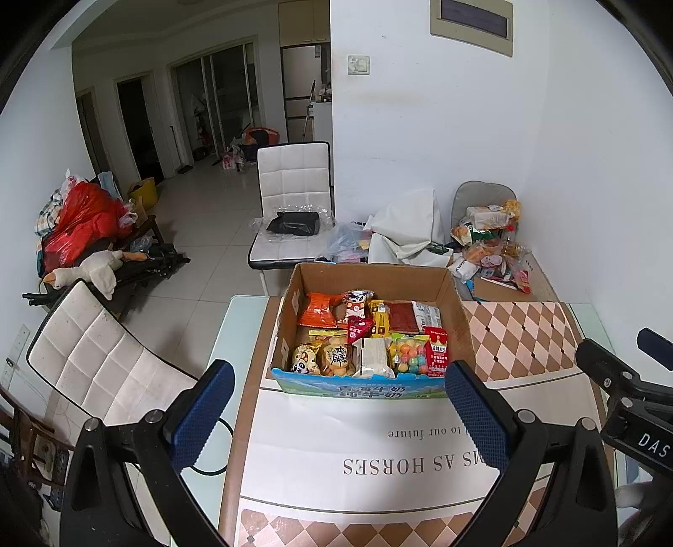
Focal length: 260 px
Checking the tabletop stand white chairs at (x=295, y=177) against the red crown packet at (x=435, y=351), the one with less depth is the red crown packet.
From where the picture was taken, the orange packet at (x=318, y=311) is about 52.4 centimeters away.
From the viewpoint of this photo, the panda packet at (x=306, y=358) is 42.5 centimeters away.
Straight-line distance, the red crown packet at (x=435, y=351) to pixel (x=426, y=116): 89.9 centimeters.
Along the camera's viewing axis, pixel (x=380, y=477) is 32.9 centimeters out.
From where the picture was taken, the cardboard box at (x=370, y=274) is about 53.2 centimeters away.
